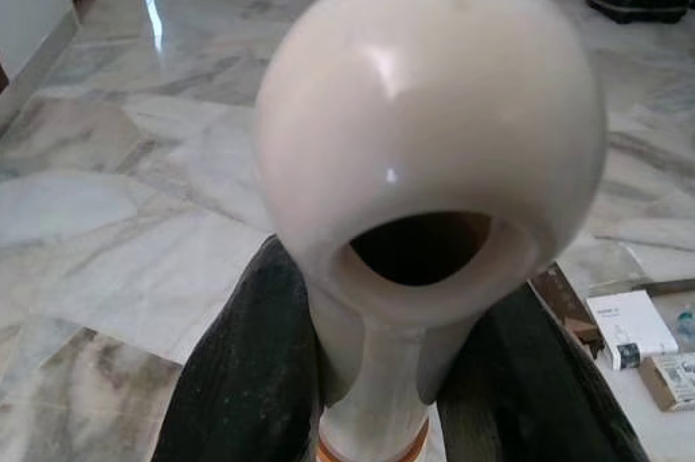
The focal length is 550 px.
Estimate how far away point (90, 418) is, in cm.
86.1
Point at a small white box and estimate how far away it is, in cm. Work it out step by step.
Position in the image: (636, 335)
Endpoints: (621, 293), (645, 356)
Apparent size = √((645 − 621)² + (356 − 293)²) = 67 px
Actual size ≈ 11.9 cm
Distance from the camera = focal length × actual size ÷ apparent size = 550 × 11.9 ÷ 67 = 97.7 cm
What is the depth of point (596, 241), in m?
1.126
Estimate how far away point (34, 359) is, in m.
0.939
